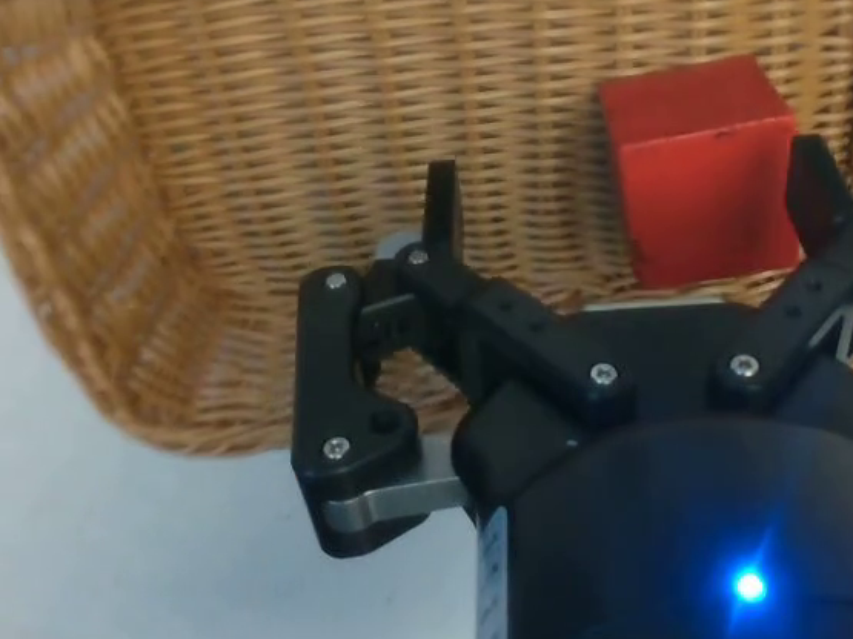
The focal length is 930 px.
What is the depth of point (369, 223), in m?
0.331
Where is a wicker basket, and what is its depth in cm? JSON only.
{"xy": [234, 85], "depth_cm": 30.3}
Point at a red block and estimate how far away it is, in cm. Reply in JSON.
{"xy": [701, 132], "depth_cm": 25.7}
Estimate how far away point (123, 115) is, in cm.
30.6
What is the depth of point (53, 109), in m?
0.281
